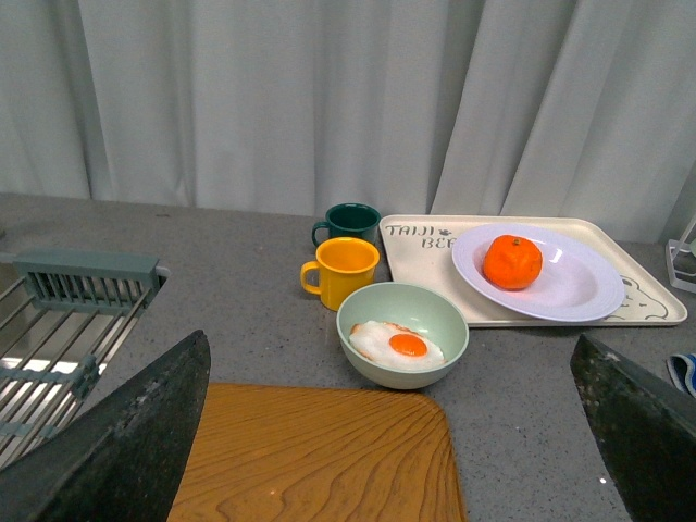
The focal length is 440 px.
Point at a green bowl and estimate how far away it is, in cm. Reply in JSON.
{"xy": [414, 307], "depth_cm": 50.5}
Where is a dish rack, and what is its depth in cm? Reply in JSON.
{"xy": [73, 303], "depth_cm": 62.8}
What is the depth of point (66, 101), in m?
0.689
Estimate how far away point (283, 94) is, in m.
0.651
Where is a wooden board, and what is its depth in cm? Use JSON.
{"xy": [281, 454], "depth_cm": 36.8}
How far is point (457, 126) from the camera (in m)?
0.658
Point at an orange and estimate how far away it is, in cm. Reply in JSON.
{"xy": [513, 260], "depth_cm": 56.7}
